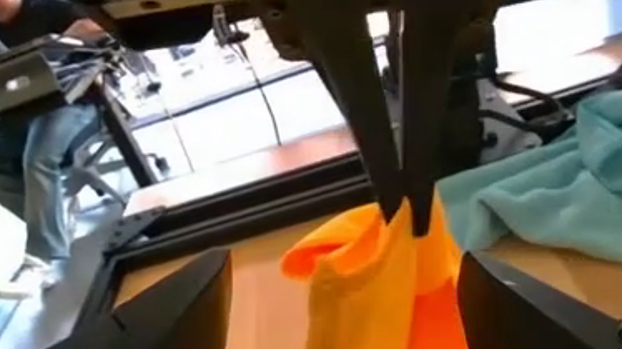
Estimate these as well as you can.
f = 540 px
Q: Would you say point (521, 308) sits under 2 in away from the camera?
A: no
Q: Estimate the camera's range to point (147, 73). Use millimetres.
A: It's about 3134 mm away.
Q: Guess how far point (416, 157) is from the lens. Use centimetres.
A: Point (416, 157) sits about 14.7 cm away.
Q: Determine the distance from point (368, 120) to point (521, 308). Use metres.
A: About 0.079 m, straight-line.
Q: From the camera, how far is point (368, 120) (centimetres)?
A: It's roughly 14.9 cm from the lens.
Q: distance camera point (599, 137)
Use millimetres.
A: I'd say 415 mm.
